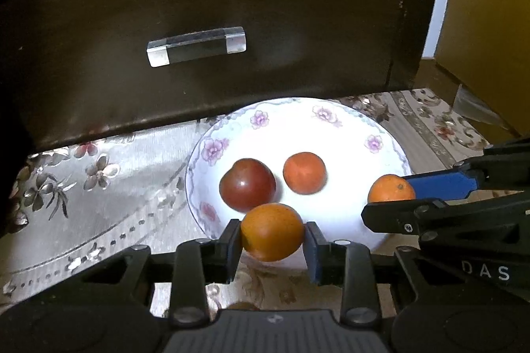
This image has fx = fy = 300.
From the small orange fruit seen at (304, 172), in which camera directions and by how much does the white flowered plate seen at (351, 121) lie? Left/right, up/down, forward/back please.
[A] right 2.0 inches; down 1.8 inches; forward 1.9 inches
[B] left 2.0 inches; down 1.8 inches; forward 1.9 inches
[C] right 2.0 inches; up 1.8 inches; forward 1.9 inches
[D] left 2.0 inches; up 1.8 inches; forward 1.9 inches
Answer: C
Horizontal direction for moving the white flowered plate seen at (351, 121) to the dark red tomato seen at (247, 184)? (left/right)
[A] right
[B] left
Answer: B
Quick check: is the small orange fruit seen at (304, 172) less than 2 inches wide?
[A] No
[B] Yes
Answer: B
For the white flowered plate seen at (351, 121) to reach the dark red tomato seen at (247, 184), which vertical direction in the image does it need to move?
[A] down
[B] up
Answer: A
